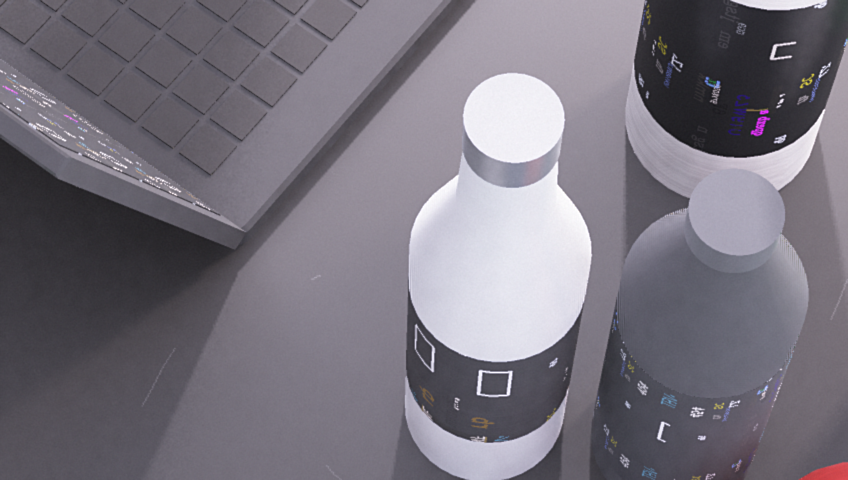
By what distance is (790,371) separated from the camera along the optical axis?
99.9cm

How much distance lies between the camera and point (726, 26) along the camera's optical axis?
91.0 centimetres

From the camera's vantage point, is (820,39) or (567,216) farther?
(820,39)

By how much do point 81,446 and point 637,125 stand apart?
0.247 metres

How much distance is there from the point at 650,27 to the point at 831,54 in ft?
0.219

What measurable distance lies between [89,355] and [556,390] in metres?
0.188

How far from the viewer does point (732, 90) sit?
94.7 centimetres

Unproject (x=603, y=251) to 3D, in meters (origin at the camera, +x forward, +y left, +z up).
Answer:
(1.020, -0.070, -0.004)

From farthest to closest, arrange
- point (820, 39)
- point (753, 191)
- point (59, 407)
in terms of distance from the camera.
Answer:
point (59, 407) → point (820, 39) → point (753, 191)

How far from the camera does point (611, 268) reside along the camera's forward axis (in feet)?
3.335

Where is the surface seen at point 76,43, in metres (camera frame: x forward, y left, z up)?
(1.040, 0.137, 0.078)

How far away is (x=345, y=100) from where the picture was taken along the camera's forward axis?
3.388ft

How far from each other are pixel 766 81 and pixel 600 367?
0.133 m

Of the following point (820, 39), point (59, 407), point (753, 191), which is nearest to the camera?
point (753, 191)

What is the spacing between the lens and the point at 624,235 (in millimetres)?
1023

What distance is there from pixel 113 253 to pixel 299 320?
0.254 ft

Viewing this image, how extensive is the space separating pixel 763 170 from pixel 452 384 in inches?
6.96

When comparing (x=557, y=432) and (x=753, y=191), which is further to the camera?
(x=557, y=432)

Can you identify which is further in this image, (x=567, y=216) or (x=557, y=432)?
(x=557, y=432)

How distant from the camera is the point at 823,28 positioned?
0.915 m

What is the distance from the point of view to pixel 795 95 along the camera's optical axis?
37.61 inches

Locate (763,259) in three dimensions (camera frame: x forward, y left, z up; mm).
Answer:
(817, -105, -6)

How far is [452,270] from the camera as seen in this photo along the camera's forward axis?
842 mm
